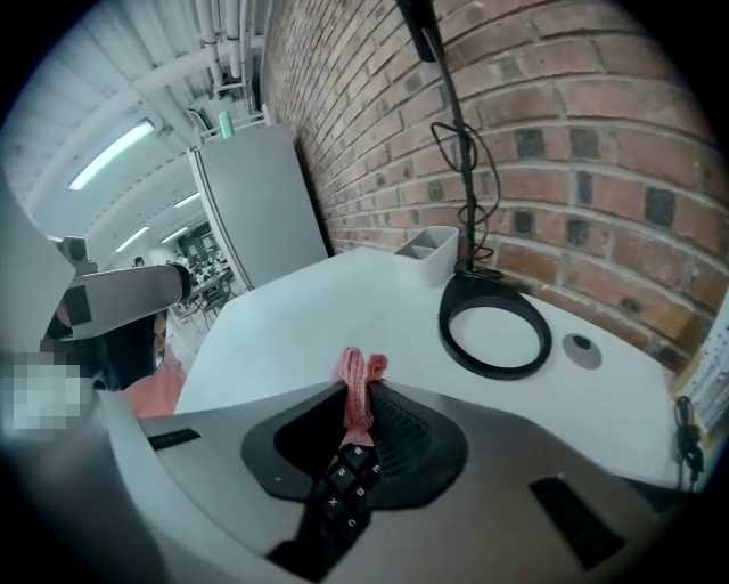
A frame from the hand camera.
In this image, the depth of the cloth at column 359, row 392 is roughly 97mm.
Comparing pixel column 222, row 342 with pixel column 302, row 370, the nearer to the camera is pixel column 302, row 370.
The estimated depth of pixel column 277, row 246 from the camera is 879mm.
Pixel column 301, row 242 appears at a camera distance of 937mm.
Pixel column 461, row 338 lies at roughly 197mm from the camera.
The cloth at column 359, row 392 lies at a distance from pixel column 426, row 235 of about 372mm.
